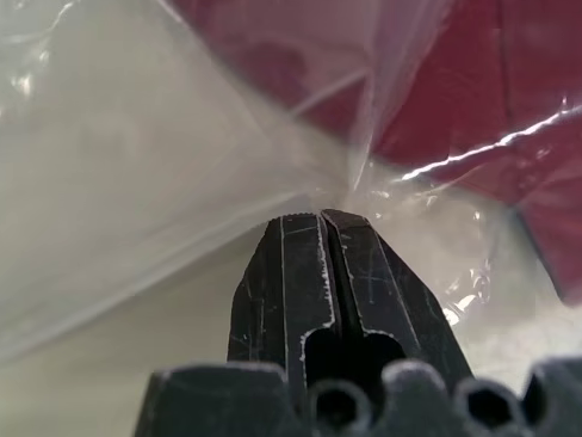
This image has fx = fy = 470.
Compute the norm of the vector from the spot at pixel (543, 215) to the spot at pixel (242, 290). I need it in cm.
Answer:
9.4 centimeters
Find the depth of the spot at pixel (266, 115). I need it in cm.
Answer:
10.3 centimeters
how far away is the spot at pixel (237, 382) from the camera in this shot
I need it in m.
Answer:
0.052 meters
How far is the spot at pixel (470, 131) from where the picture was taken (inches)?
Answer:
4.4 inches
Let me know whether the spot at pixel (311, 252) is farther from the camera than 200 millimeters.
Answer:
no
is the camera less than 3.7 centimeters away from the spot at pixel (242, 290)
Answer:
no
